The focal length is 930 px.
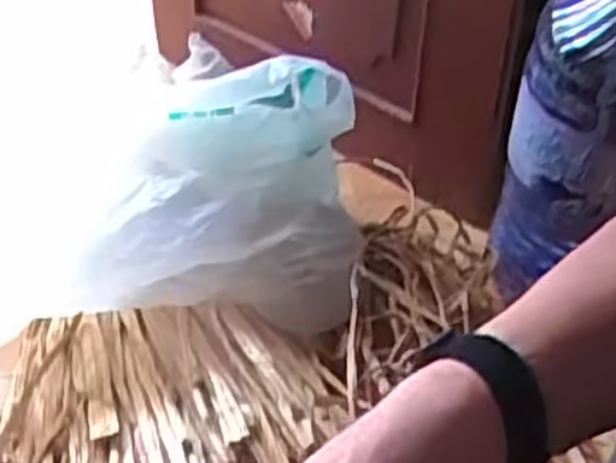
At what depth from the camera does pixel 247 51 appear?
1455 millimetres

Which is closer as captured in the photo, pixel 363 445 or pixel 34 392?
pixel 363 445

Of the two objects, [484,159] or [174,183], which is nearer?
[174,183]

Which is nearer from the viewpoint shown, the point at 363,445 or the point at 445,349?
the point at 363,445

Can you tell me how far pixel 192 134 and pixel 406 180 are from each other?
394 millimetres

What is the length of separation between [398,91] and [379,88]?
0.03 meters

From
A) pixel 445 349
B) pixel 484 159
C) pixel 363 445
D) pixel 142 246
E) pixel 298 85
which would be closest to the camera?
pixel 363 445

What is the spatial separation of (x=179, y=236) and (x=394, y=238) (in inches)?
11.84

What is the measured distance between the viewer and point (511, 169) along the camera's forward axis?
1.08 meters

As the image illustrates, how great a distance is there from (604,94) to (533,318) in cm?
62.5

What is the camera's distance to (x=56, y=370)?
40.25 inches

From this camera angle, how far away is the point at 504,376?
37.5cm

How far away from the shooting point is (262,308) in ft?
3.42

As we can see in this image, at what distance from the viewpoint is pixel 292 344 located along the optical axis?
1.05 metres

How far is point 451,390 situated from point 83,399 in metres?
0.71

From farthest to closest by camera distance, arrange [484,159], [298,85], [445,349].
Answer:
[484,159] → [298,85] → [445,349]

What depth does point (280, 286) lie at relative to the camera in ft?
3.41

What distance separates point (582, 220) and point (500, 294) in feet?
0.63

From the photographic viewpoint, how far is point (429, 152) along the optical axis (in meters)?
1.30

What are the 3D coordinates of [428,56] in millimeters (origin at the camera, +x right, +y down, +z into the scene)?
(147, -215, 1205)

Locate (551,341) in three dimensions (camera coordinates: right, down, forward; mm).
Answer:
(98, 45, 385)

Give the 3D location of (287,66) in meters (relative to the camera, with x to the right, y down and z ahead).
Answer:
(-0.025, -0.185, 1.083)

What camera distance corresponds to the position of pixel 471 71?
1.23m
